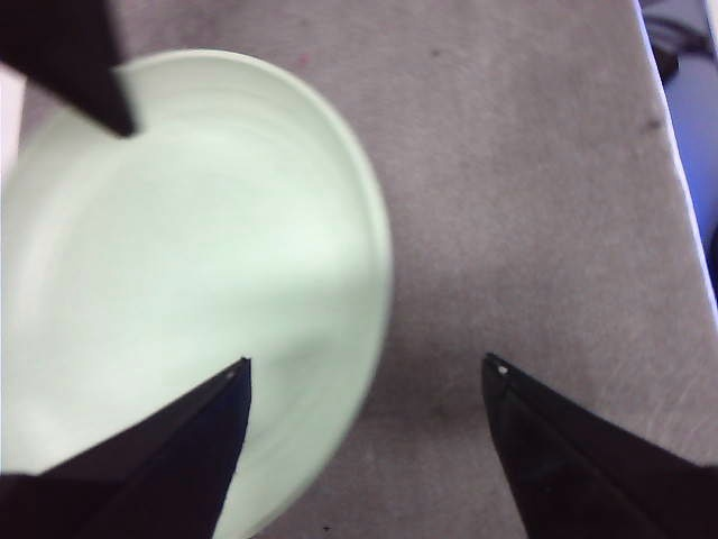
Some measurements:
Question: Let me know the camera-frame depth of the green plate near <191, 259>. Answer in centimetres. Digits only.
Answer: 23.1

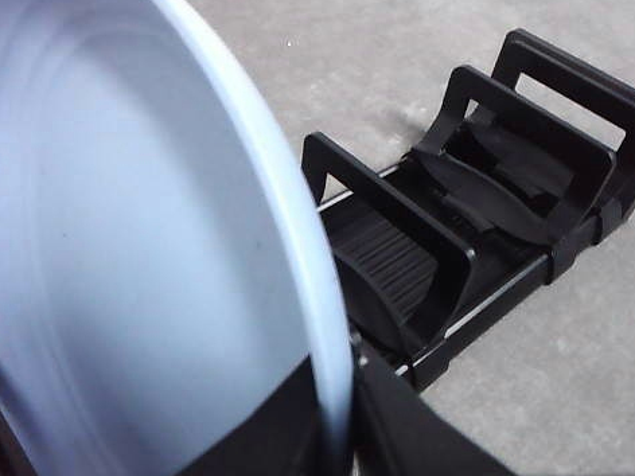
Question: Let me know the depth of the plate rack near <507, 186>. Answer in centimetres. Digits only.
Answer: 37.4

